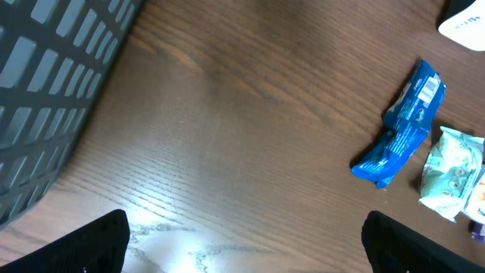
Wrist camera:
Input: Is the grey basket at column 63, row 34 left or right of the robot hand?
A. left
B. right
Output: A.
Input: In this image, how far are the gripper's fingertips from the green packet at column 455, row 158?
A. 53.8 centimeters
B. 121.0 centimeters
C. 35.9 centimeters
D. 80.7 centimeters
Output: C.
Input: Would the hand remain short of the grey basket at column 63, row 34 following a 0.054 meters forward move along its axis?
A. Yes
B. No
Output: A.
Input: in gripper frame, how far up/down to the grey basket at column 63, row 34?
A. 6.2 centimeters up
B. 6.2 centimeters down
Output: A.
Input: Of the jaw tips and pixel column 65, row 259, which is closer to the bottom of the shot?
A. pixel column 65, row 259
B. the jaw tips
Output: A.
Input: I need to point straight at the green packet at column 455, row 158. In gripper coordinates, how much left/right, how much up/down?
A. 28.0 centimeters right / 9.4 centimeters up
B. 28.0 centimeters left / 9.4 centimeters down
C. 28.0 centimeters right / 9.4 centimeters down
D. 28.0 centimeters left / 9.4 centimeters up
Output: C.
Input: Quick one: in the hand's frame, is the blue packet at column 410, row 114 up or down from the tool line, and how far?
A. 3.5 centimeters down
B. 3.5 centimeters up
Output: A.
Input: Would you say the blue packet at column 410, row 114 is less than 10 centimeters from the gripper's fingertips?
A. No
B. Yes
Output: A.
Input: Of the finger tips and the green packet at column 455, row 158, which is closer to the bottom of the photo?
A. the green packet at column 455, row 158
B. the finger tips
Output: B.
